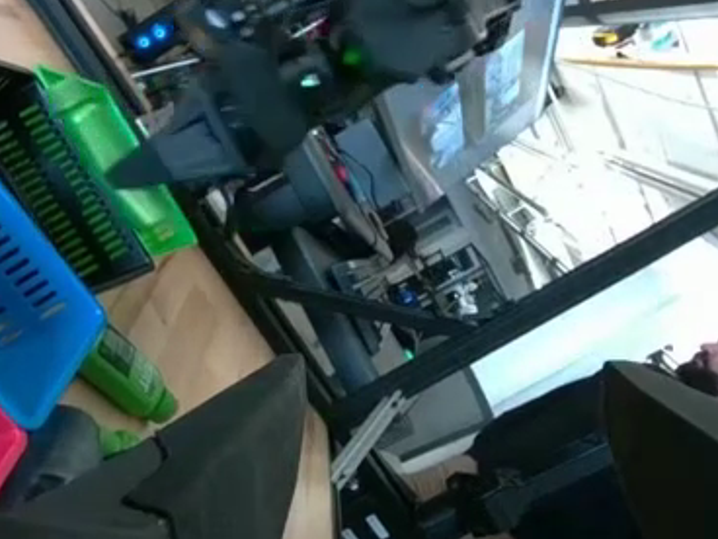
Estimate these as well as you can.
Please identify which of the spot at <172, 237> and the spot at <535, 8> is nearest the camera. spot at <172, 237>
distance from camera to the spot at <436, 514> (mm)? Just the number. 973
Need the farther of the spot at <14, 67> and the spot at <644, 461> from the camera. spot at <14, 67>
Depth estimate for the spot at <434, 20>, please. Answer in mm. Just the number. 345
